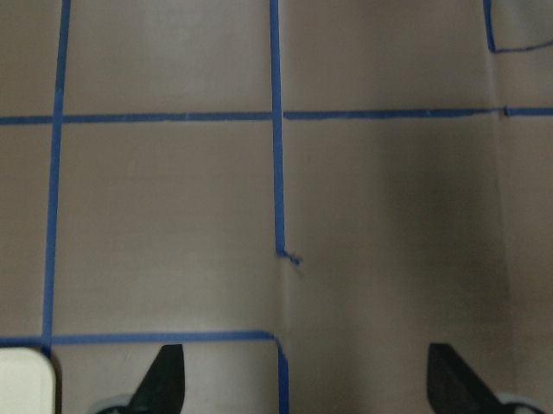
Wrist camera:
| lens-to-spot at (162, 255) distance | 418 millimetres. |
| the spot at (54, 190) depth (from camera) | 426 millimetres. |
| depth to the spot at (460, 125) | 444 millimetres. |
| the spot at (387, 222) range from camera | 427 millimetres. |
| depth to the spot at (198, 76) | 447 millimetres. |
